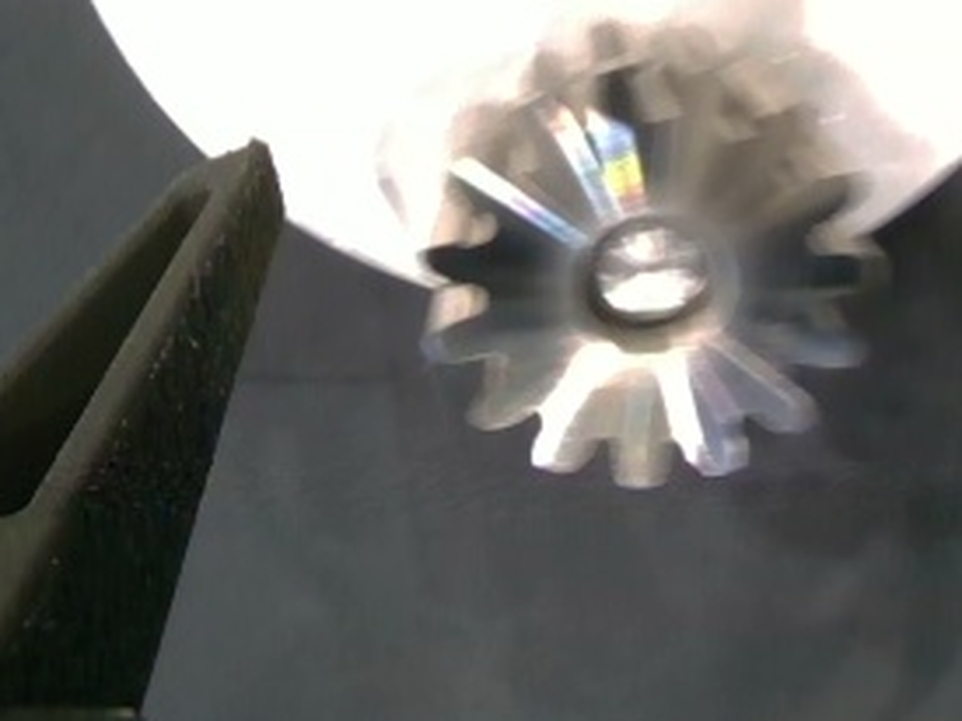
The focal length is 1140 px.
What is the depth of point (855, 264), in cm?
11.4
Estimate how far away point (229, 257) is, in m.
0.114
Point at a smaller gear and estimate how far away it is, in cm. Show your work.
Position in the image: (645, 260)
Edges: (612, 453), (695, 38)
Span in the image = √((695 − 612)² + (453 − 38)²) = 423 px
Real span ≈ 4.5 cm
Depth = focal length × real span / span in the image = 1140 × 4.5 / 423 = 12.1 cm
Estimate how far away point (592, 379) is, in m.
0.118
